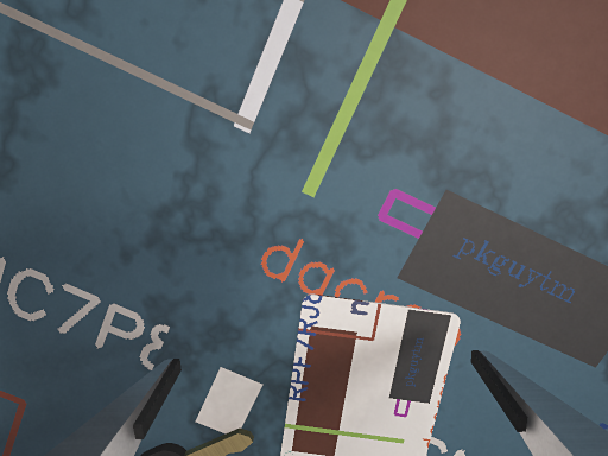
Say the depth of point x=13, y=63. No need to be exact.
Approximately 12 cm

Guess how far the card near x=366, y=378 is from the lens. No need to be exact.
Approximately 14 cm

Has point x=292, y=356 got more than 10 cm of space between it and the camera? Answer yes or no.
Yes

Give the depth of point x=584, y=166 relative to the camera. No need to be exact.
Approximately 12 cm

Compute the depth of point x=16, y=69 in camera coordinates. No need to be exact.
Approximately 12 cm

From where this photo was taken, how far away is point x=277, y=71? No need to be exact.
Approximately 11 cm

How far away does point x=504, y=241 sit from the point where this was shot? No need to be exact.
Approximately 12 cm

